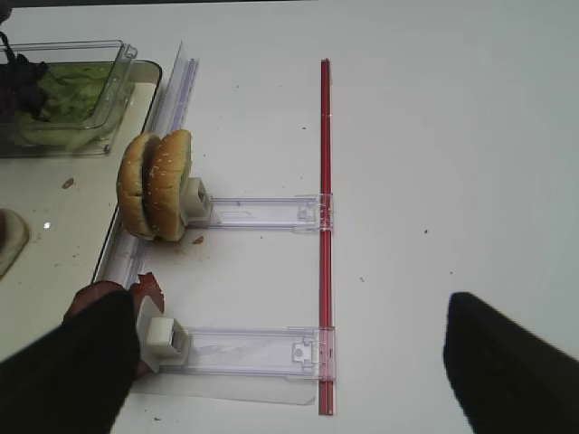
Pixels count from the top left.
Say whether the surface at (89,125) is located less than 0.29 meters from the camera that shot this. Write 1 for yes and 0 for no.
=> 0
How far off is the surface at (367,222) from whoever took this picture, in m?
=> About 0.383 meters.
What distance separates the surface at (254,243) from the camera, in m?
=> About 0.379 meters.
Find the distance between the surface at (15,221) and the camera. Report lengths in m.
=> About 0.388 meters.
If I'm looking through this camera, how far away is the surface at (4,117), in m?
=> About 0.414 meters.
What's the depth of the surface at (102,116) in this frame, in m?
=> About 0.432 meters.
What is the depth value of the surface at (21,216), in m?
=> About 0.403 meters.
